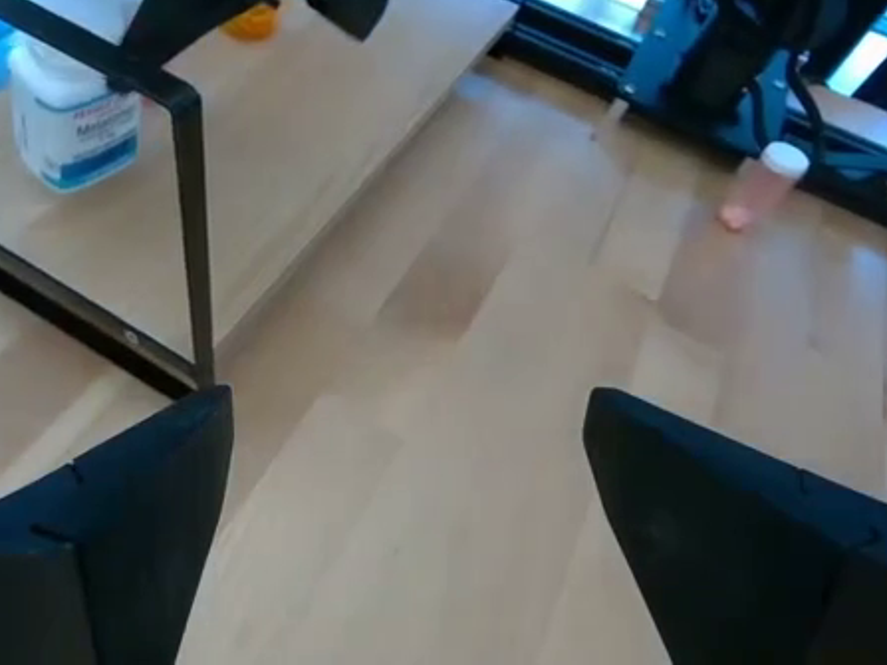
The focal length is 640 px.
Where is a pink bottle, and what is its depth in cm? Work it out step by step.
Pixel: (766, 179)
Edges: (742, 167), (779, 203)
Span in the image = √((779 - 742)² + (203 - 167)²) = 52 px
Physical span ≈ 3.4 cm
Depth = focal length · physical span / span in the image = 640 · 3.4 / 52 = 41.8 cm
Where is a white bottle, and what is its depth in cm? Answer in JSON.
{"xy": [78, 120], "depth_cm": 27.8}
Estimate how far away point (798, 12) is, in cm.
42.4
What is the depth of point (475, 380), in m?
0.34
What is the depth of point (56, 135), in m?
0.28
